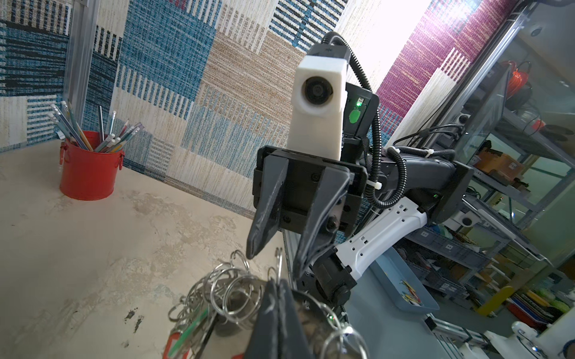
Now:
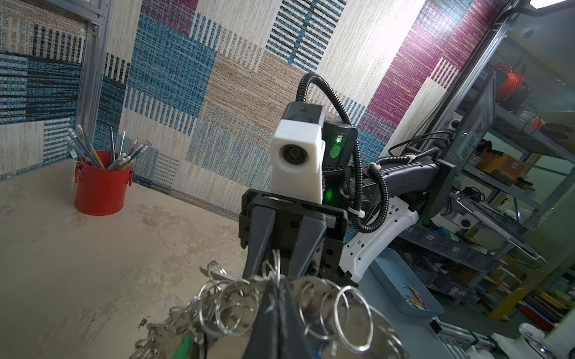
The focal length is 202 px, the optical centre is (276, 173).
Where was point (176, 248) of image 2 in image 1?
[168, 237]
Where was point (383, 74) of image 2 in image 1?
[392, 63]
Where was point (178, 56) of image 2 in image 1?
[174, 32]
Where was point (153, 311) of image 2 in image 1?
[141, 302]
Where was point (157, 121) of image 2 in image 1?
[151, 103]
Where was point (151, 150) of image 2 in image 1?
[145, 134]
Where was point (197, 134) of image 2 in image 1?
[193, 119]
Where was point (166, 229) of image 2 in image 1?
[158, 216]
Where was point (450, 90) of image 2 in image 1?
[459, 84]
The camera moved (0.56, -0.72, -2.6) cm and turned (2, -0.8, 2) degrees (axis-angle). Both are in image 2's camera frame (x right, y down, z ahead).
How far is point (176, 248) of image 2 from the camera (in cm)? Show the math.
Match in image 1: (168, 237)
Lens distortion: small
With the camera's turn undone = (168, 237) rotated by (-2, 0.8, -2) degrees = (173, 248)
Disparity in x = 173 - 176 = -3 px, too small to triangulate
Estimated depth ≈ 49.2 cm
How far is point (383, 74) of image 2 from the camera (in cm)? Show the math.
Match in image 1: (392, 63)
Lens distortion: small, but non-square pixels can throw off triangulation
Estimated depth ≈ 61.8 cm
